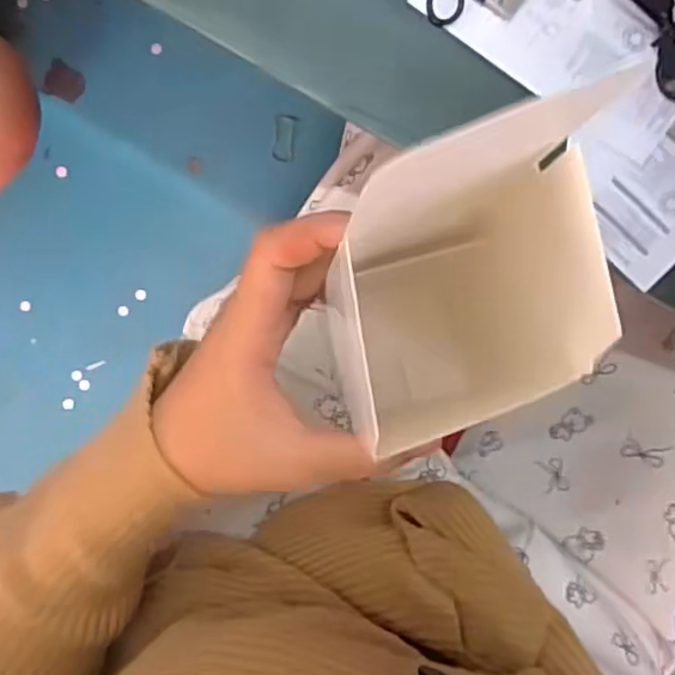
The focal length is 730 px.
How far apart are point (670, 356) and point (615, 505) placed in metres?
0.10

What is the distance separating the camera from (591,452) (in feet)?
1.59

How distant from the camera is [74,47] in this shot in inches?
38.77

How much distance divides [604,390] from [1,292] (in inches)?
35.90

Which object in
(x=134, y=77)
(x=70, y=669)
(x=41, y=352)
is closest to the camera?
(x=70, y=669)

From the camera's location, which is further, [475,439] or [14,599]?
[475,439]

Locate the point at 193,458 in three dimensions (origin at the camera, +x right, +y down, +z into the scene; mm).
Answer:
(-55, 46, 278)

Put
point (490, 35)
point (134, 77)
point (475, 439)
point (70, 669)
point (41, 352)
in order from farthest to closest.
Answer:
point (41, 352), point (134, 77), point (475, 439), point (70, 669), point (490, 35)

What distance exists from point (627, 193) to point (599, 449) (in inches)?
8.59

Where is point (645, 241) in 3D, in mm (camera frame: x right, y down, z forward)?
(130, -41, 318)

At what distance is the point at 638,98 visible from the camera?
0.31 m

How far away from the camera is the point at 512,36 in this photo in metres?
0.30

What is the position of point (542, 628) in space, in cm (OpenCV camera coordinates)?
(10.2, 14.6, 39.1)

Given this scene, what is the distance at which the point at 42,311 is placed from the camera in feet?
3.63

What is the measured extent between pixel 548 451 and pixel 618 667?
126 millimetres

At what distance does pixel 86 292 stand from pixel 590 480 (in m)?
0.84

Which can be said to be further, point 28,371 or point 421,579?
point 28,371

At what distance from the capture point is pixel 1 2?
3.229 ft

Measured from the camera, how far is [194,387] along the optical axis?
274mm

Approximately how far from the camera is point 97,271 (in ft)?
3.58

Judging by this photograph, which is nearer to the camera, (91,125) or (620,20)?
(620,20)

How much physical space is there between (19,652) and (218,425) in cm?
14.7

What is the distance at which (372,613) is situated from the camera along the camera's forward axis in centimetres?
39.8
